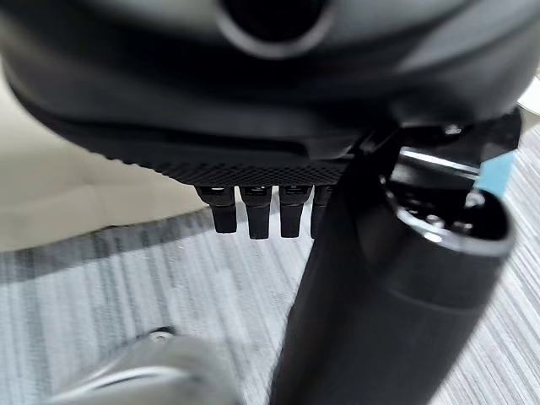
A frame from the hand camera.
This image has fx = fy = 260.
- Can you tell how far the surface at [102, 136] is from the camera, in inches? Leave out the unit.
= 2.4
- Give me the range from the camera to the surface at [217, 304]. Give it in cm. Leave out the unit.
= 64.2
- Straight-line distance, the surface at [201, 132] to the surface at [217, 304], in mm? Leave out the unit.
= 648
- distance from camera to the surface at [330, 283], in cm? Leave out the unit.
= 7.1
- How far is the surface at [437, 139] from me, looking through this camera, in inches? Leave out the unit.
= 2.3
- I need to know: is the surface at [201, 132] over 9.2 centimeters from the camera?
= No
